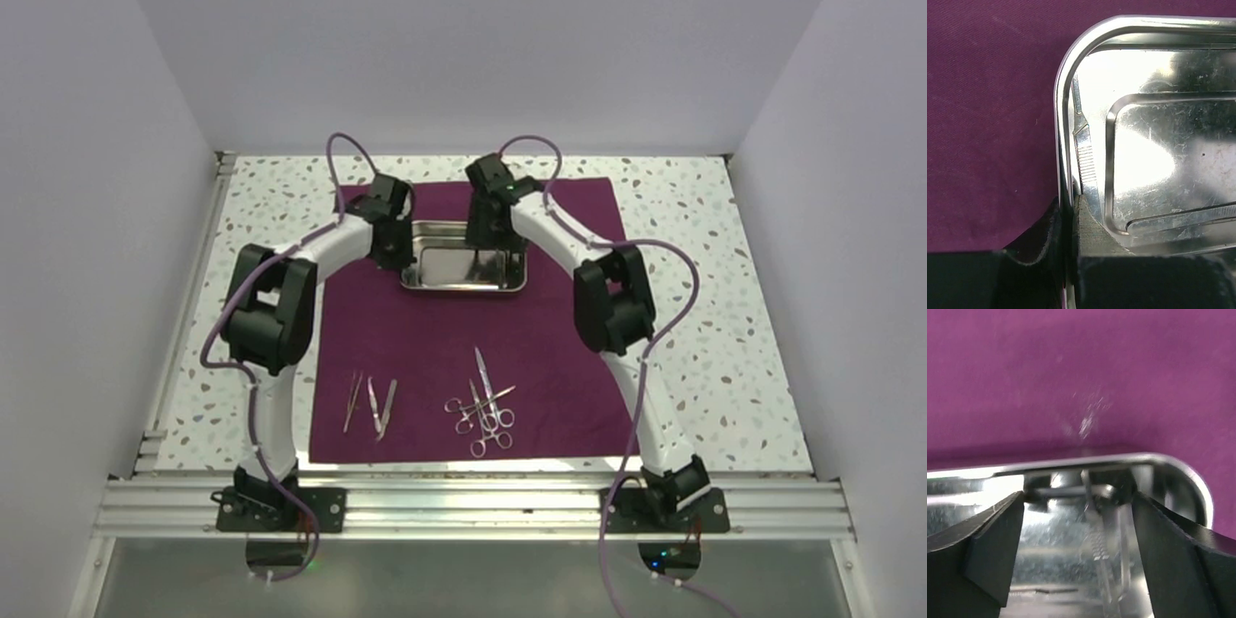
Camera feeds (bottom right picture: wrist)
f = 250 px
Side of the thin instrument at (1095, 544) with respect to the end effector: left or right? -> right
